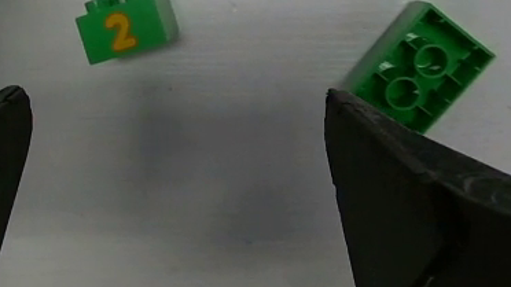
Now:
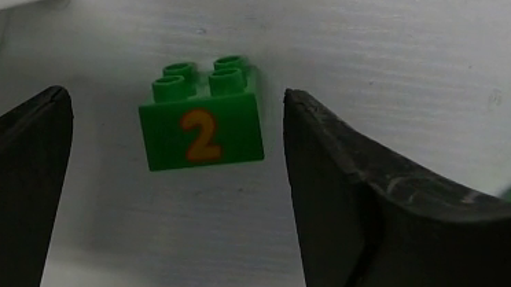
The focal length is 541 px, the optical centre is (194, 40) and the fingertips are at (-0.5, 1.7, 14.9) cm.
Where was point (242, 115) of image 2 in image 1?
[148, 12]
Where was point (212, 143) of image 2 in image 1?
[129, 36]
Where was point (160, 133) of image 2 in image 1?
[92, 34]
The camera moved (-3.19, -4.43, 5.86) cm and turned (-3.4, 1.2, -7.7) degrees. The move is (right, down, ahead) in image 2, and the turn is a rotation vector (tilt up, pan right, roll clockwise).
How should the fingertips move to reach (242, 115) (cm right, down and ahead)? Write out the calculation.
Match in image 1: (148, 12)
Lens distortion: small
Corrected for the turn = (148, 12) rotated by (3.4, -1.2, 7.7) degrees = (143, -27)
Shift in y = -27 − 115 = -142 px
Pixels from centre = -27 − 40 = -67 px
Depth = (focal length × move down − pixels from centre × move ahead) ÷ shift = (541 × (-4.43) − (-67) × 5.86) ÷ (-142) = (-2396.63 − (-392.62)) ÷ (-142) = -2004.01 ÷ (-142) = 14.1 cm
Right of the camera = (x − centre x) × depth ÷ focal length = (242 − 194) × 14.1 ÷ 541 = 1.3 cm
Down from the camera = (y − centre y) × depth ÷ focal length = (115 − 40) × 14.1 ÷ 541 = 2.0 cm
Offset = (right, down, depth) − fingertips = (1.3, 2.0, 14.1) − (-0.5, 1.7, 14.9) = (1.8, 0.3, -0.8) cm
Between the fingers? yes
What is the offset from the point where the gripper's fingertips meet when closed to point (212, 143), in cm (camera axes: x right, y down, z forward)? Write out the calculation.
Match in image 1: (129, 36)
Lens distortion: small
Corrected for the turn = (129, 36) rotated by (3.4, -1.2, 7.7) degrees = (121, -6)
Shift in y = -6 − 143 = -149 px
Pixels from centre = -6 − 40 = -46 px
Depth = (focal length × move down − pixels from centre × move ahead) ÷ shift = (541 × (-4.43) − (-46) × 5.86) ÷ (-149) = (-2396.63 − (-269.56)) ÷ (-149) = -2127.07 ÷ (-149) = 14.3 cm
Right of the camera = (x − centre x) × depth ÷ focal length = (212 − 194) × 14.3 ÷ 541 = 0.5 cm
Down from the camera = (y − centre y) × depth ÷ focal length = (143 − 40) × 14.3 ÷ 541 = 2.7 cm
Offset = (right, down, depth) − fingertips = (0.5, 2.7, 14.3) − (-0.5, 1.7, 14.9) = (1.0, 1.0, -0.6) cm
Between the fingers? yes
